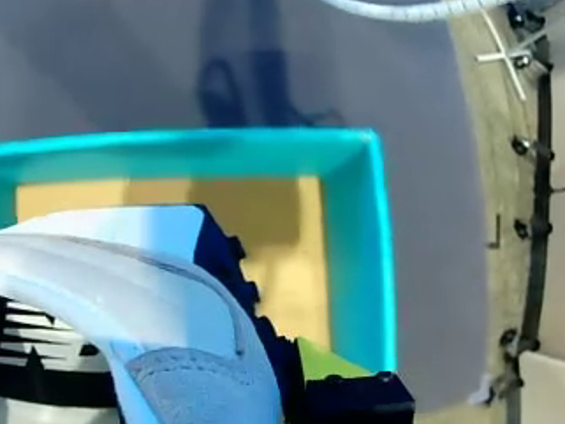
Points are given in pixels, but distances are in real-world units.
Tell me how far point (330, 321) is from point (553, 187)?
1474mm

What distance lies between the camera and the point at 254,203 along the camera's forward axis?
1.327ft

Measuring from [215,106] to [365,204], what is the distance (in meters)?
0.210

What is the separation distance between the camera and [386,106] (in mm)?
451

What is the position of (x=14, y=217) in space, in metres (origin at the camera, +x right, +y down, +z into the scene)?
(-0.304, 0.009, 0.346)

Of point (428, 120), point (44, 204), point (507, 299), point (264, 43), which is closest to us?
point (44, 204)

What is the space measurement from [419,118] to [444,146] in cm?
5.1

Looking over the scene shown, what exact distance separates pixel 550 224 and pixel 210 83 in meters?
1.554

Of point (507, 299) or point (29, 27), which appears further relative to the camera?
point (507, 299)

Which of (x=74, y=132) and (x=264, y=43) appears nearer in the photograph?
(x=74, y=132)

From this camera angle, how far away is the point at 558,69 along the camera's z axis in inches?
53.19

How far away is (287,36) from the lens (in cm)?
43.4

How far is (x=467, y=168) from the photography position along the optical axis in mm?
470

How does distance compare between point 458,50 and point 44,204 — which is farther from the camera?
point 458,50

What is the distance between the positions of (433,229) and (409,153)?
102mm

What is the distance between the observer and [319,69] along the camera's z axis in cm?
43.8

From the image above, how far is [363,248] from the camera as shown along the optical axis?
320 millimetres

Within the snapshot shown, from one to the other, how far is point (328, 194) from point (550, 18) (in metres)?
1.973

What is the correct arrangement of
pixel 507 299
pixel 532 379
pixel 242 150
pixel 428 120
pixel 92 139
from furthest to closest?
pixel 507 299
pixel 532 379
pixel 428 120
pixel 242 150
pixel 92 139

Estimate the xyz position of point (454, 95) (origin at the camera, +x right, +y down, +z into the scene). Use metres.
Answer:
(0.250, -0.165, 0.478)

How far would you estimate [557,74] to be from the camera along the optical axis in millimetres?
1364

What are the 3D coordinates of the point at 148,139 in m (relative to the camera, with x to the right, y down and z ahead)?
(-0.097, -0.052, 0.254)

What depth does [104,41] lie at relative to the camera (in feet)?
1.273
